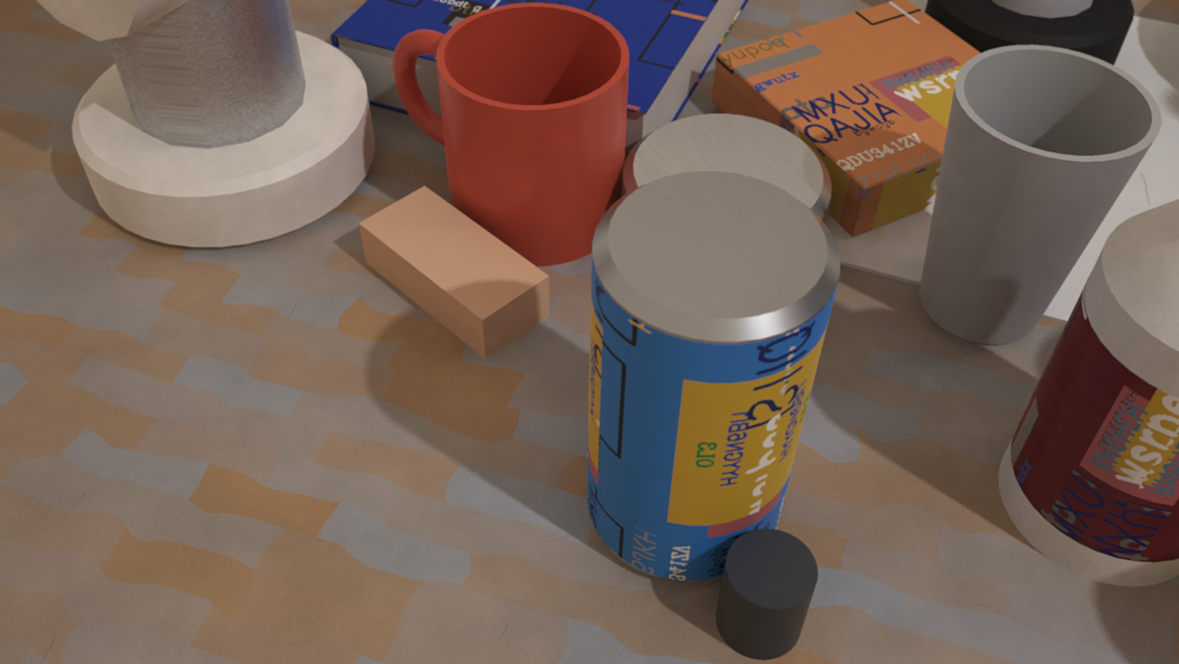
Less than 90cm from the camera: is that where the box at column 856, row 104 is? Yes or no?
Answer: Yes
Has pixel column 309, row 478 got more than 30cm of space between it and the camera? Yes or no?
Answer: Yes
I'd like the distance from the camera to the cylinder at column 765, row 593.
Answer: 32.1cm
